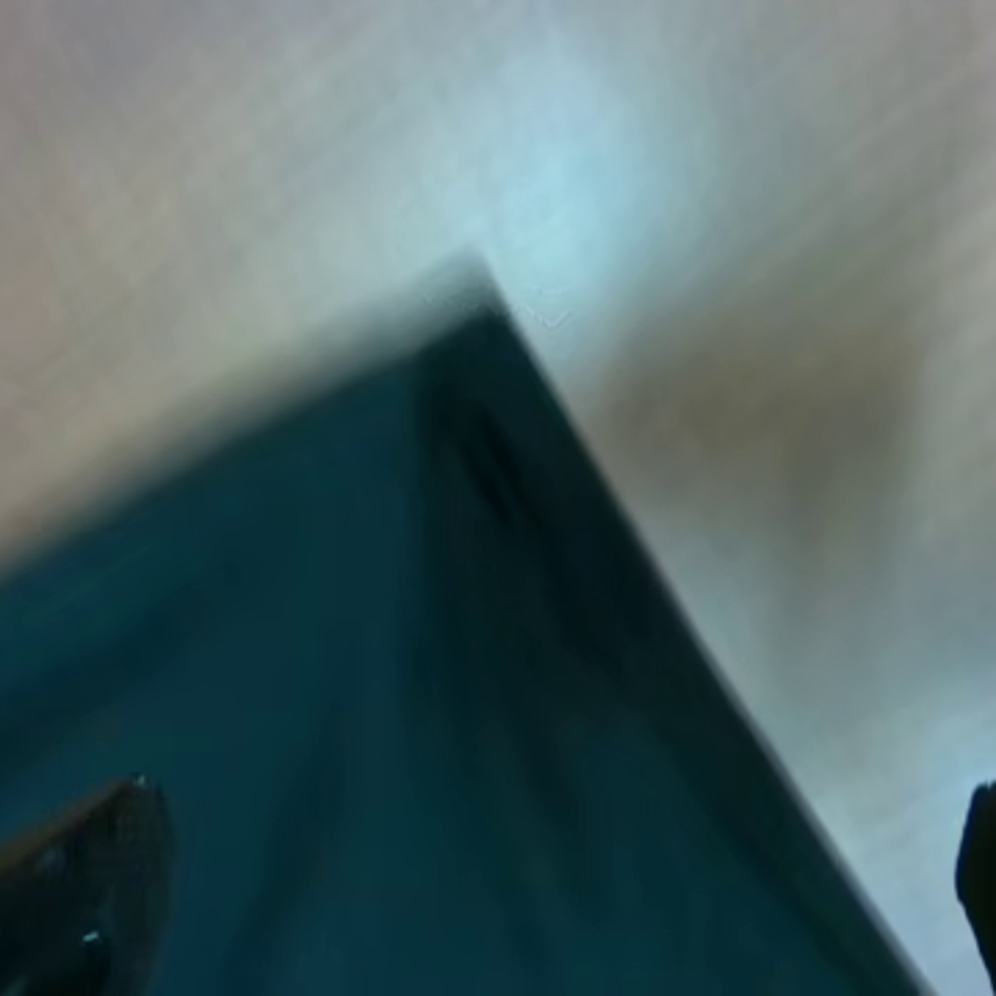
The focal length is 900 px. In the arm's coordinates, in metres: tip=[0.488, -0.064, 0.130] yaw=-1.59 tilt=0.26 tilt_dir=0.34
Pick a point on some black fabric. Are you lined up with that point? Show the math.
Black fabric: at (355, 637)
Spot straight below the gripper: (616, 532)
Offset right in the picture ≈ -0.069 m
Offset up in the picture ≈ -0.032 m
Picture right, in the arm's axes = (cos(yaw), sin(yaw)) = (cos(-1.59), sin(-1.59)) = (-0.019, -1.000)
Picture up, in the arm's axes = (-sin(yaw), cos(yaw)) = (1.000, -0.019)
Move = offset right × picture right + offset up × picture up = -0.069 × (-0.019, -1.000) + (-0.032) × (1.000, -0.019) = (-0.031, 0.070) m
Target = tip + move = (0.488, -0.064) + (-0.031, 0.070) = (0.457, 0.006) m
Length of the move = √((-0.031)² + 0.070²) = 0.077 m
Lined up (within 0.02 m)? 0.077 ≥ 0.02, so no
